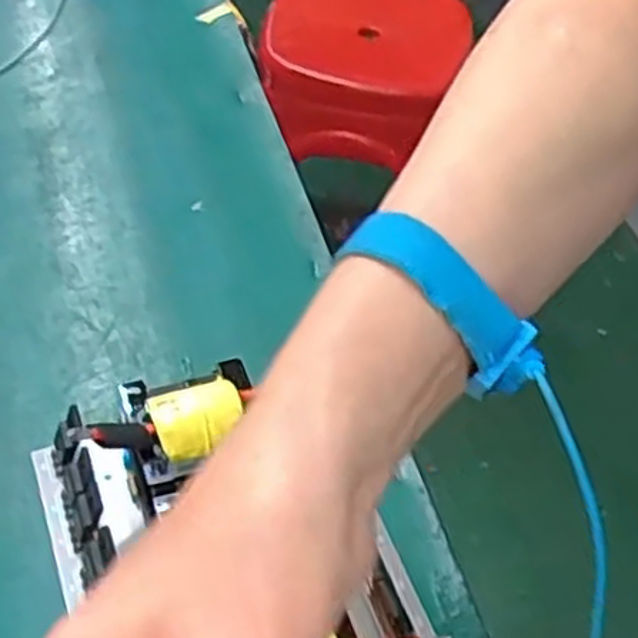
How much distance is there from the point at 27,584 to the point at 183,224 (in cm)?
23.5

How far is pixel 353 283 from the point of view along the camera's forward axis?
0.27m

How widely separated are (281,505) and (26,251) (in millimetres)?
355

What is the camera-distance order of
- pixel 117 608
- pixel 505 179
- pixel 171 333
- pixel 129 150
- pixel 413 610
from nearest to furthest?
pixel 117 608 → pixel 505 179 → pixel 413 610 → pixel 171 333 → pixel 129 150

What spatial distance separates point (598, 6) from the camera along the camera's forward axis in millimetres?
306

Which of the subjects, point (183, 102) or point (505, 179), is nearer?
point (505, 179)

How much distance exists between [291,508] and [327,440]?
0.02 metres

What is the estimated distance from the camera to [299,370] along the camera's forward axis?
24.7 cm

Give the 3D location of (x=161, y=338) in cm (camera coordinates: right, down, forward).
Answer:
(-8.1, 1.0, 49.0)

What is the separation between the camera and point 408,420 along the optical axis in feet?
0.85

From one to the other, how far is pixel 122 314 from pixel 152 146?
15.1 cm

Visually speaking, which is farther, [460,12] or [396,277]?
[460,12]

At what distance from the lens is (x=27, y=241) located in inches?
21.15

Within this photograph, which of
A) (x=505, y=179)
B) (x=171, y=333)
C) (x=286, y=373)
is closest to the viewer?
(x=286, y=373)

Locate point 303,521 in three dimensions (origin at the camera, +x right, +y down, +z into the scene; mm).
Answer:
(-4, 48, 223)

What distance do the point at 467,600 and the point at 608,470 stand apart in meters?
1.13

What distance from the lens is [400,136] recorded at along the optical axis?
126.5cm

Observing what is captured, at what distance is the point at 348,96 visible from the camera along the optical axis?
125.7 cm

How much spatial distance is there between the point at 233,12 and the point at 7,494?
0.43 m

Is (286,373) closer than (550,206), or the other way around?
(286,373)

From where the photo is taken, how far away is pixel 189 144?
2.019ft

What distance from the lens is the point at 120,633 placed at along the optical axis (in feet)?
0.72

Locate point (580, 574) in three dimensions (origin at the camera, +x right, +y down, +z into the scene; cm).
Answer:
(33.9, 33.2, 123.6)
